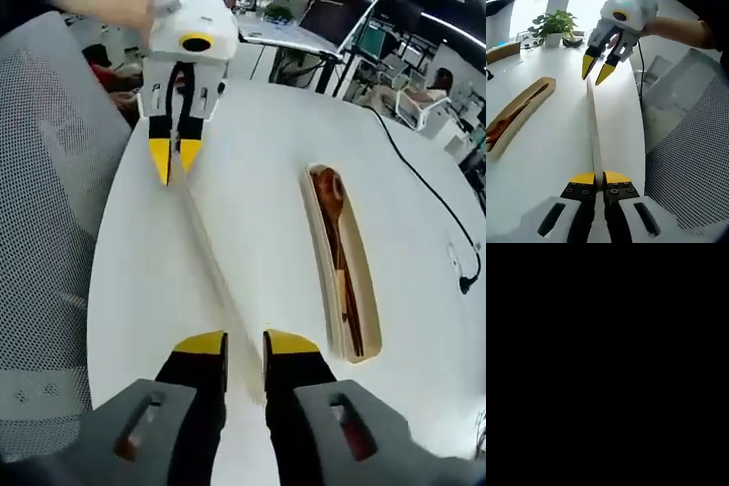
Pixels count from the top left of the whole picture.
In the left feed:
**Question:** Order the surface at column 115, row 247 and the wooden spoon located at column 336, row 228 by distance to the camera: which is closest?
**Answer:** The nearer one is the surface at column 115, row 247.

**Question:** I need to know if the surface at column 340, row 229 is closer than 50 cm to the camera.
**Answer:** Yes

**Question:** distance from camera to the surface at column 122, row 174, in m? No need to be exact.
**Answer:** Somewhere near 0.24 m.

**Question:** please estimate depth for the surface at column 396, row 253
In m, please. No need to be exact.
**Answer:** Looks like 0.25 m.

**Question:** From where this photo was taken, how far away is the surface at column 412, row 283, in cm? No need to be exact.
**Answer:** Close to 23 cm.

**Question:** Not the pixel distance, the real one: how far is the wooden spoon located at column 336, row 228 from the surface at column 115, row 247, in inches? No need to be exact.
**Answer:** Just about 10 in.

